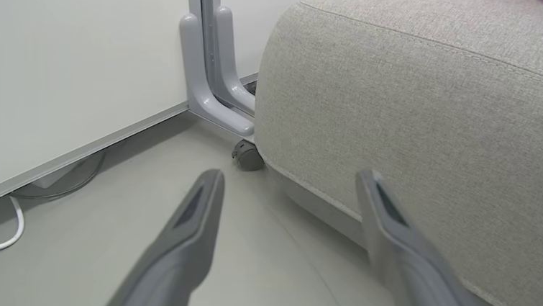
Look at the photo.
* **camera range to the caster @ [246, 153]:** 66 cm
* **straight-line distance the caster @ [246, 153] to point [20, 160]:** 34 cm
* **point [536, 19] z distance from camera:** 29 cm
